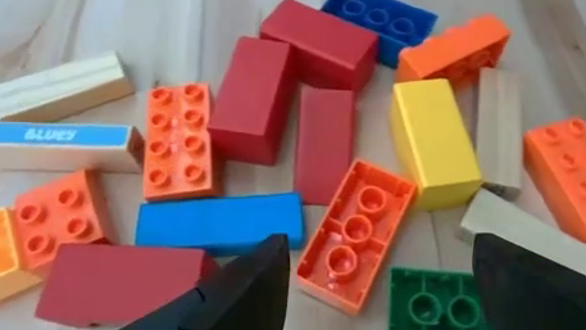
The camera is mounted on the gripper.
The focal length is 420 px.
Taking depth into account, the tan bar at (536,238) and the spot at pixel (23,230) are 0.23 m apart.
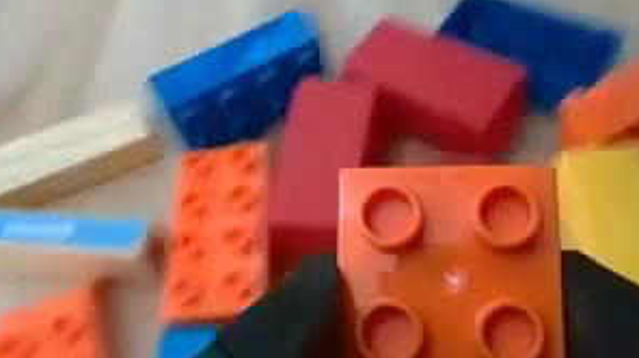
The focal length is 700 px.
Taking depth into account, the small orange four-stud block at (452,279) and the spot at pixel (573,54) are 0.18 m apart.
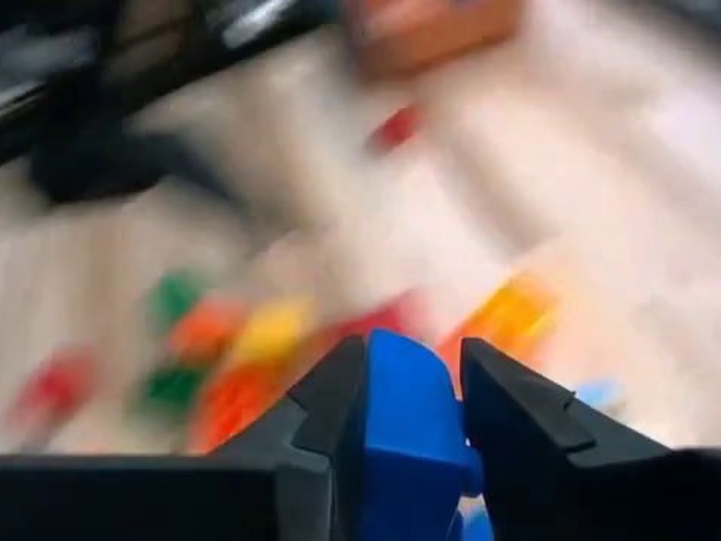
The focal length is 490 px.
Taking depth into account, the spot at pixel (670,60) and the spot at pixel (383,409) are 0.41 m apart.
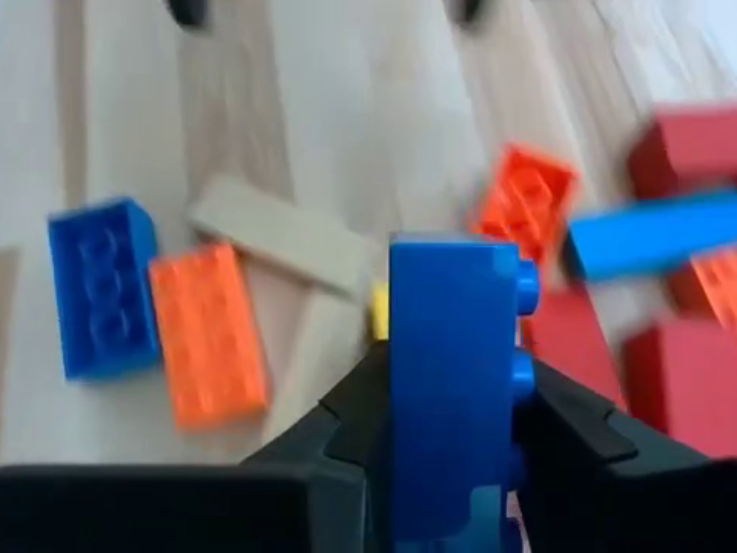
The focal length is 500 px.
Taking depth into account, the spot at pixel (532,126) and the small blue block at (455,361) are 0.18 m apart.
